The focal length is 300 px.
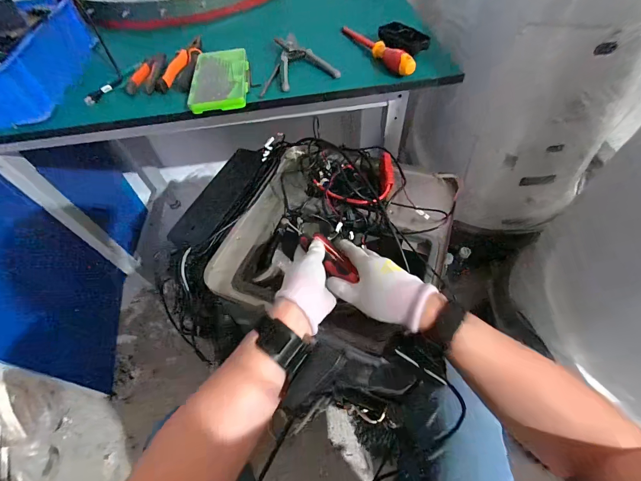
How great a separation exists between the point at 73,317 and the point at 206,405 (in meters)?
0.925

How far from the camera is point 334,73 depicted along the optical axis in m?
0.542

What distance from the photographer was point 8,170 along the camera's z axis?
67.3cm

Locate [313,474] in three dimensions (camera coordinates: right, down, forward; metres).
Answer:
(-0.018, 0.635, 0.819)

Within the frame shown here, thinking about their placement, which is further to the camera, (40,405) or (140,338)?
(140,338)

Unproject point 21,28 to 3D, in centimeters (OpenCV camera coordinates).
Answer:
(-52.3, -37.1, 52.8)

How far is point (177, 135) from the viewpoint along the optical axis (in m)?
1.322

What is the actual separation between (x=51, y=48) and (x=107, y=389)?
95.9cm

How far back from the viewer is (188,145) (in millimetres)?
1374

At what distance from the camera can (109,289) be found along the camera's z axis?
1.020 metres

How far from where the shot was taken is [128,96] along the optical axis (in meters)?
0.576

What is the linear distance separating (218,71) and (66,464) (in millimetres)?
1136

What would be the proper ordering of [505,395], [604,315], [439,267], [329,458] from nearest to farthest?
[505,395] < [439,267] < [604,315] < [329,458]

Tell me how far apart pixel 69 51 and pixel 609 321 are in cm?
121.0

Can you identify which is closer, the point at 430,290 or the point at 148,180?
the point at 430,290

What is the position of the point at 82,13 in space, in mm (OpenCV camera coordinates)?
(-496, -473, 630)

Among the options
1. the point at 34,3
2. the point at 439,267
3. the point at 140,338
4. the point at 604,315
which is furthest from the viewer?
the point at 140,338

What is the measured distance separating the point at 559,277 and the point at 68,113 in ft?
3.446

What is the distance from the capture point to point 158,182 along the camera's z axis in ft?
4.463

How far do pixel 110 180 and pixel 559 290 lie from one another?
4.974 ft

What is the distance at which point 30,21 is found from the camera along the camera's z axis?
21.63 inches

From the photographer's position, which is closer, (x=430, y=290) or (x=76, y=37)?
(x=430, y=290)

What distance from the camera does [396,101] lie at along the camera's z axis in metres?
0.625
